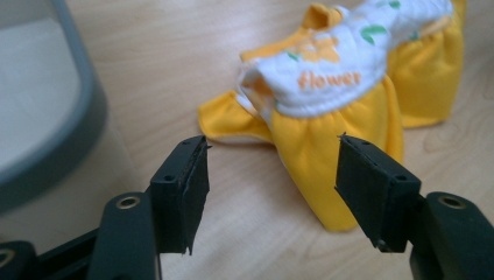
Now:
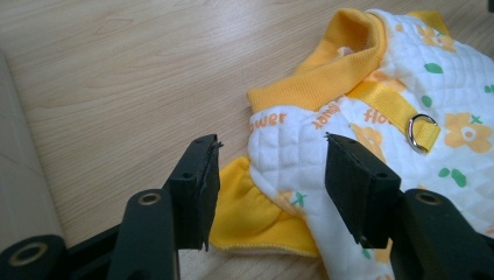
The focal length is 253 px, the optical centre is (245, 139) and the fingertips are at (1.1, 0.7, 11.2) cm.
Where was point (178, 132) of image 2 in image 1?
[195, 80]
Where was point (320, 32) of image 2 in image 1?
[300, 22]
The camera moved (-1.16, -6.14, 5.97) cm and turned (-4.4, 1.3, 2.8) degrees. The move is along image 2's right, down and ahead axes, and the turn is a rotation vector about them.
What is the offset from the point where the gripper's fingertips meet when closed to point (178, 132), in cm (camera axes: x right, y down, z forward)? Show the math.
In image 1: (195, 80)
Lens distortion: small
Corrected for the turn = (195, 80) rotated by (4.4, -1.3, -2.8) degrees = (185, 62)
Shift in y = 62 - 132 = -70 px
Pixels from centre = 62 - 139 = -77 px
Depth = (focal length * move down - pixels from centre * move ahead) / shift = (253 * (-6.14) - (-77) * 5.97) / (-70) = (-1553.42 - (-459.69)) / (-70) = -1093.73 / (-70) = 15.6 cm
Right of the camera = (x - centre x) * depth / focal length = (178 - 245) * 15.6 / 253 = -4.1 cm
Down from the camera = (y - centre y) * depth / focal length = (132 - 139) * 15.6 / 253 = -0.4 cm
From the fingertips = (right, down, depth) - fingertips = (-4.1, -0.4, 15.6) - (1.1, 0.7, 11.2) = (-5.2, -1.1, 4.4) cm
Between the fingers? no
